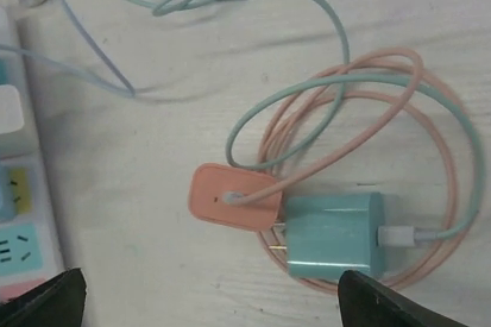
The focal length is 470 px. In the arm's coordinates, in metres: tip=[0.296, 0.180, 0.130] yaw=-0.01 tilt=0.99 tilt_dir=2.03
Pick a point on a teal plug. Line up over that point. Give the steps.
Teal plug: at (331, 230)
Spot straight below the gripper: (323, 257)
Gap right in the image ≈ 0.004 m
Gap up in the image ≈ 0.013 m
Image right, in the arm's axes = (cos(yaw), sin(yaw)) = (cos(-0.01), sin(-0.01)) = (1.000, -0.010)
Image up, in the arm's axes = (-sin(yaw), cos(yaw)) = (0.010, 1.000)
Move = gap right × image right + gap up × image up = 0.004 × (1.000, -0.010) + 0.013 × (0.010, 1.000) = (0.004, 0.013) m
Target = tip + move = (0.296, 0.180) + (0.004, 0.013) = (0.300, 0.193) m
Length of the move = √(0.004² + 0.013²) = 0.014 m
Lined up before the move (within 0.02 m)? 0.014 < 0.02, so yes
